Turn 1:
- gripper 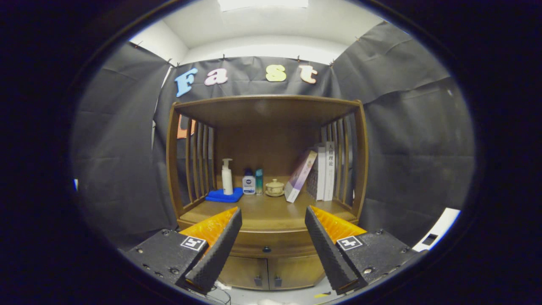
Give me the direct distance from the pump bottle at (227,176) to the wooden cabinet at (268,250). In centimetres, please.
39.0

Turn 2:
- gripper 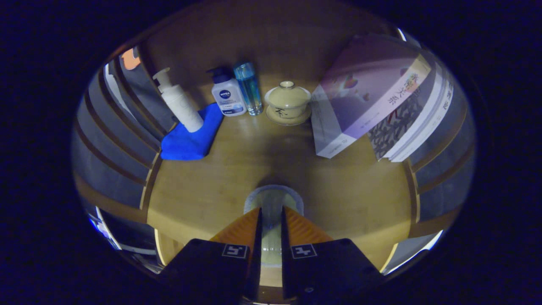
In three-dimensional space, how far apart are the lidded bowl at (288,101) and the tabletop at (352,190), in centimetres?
18.5

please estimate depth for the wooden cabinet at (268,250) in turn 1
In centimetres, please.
29.8

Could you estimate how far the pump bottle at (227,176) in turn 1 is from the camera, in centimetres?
56.9

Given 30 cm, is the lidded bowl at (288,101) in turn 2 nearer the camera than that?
Yes.

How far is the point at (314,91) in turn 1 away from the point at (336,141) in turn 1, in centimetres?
91.8

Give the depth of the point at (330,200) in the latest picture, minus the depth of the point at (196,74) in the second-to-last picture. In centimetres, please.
-79.1

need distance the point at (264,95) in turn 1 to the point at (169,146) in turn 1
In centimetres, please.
30.8

